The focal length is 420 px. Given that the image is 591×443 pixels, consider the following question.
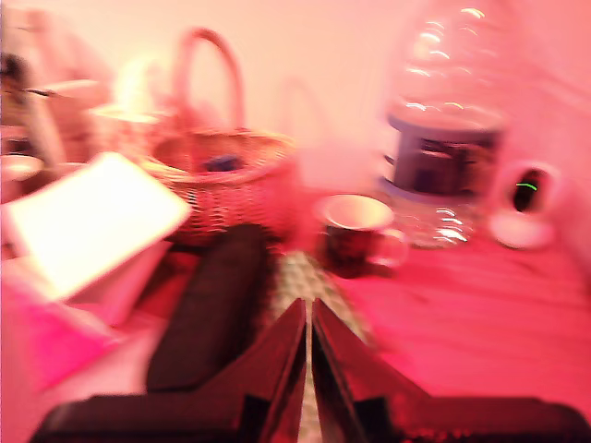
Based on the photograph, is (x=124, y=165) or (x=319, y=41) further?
(x=319, y=41)

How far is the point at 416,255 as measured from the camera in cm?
56.7

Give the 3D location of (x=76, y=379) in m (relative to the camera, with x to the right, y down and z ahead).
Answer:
(-0.202, 0.140, 0.376)

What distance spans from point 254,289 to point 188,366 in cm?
10.2

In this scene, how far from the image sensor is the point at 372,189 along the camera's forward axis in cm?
70.1

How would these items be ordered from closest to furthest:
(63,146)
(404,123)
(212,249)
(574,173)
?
1. (212,249)
2. (404,123)
3. (574,173)
4. (63,146)

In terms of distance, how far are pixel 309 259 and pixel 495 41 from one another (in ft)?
1.01

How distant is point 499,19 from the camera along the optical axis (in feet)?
1.47

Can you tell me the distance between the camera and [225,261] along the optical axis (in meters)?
0.44

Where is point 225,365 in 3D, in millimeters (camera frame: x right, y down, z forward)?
(-60, 112, 333)

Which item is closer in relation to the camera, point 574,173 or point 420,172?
point 420,172

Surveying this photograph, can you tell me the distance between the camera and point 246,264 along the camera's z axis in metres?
0.43

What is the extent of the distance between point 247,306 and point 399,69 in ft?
1.15

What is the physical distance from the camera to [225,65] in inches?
26.09

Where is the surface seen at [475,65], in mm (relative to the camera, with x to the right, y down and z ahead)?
(189, -173, 457)

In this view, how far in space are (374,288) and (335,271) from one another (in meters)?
0.05

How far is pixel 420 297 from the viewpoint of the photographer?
0.49m

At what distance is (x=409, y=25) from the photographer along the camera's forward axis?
0.56 metres

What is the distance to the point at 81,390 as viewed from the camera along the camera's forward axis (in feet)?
1.21

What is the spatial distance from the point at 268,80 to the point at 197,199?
0.26 m

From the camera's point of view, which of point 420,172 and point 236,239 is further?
point 420,172

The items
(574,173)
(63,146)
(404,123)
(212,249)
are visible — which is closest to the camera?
(212,249)

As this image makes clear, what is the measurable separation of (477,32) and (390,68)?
153mm
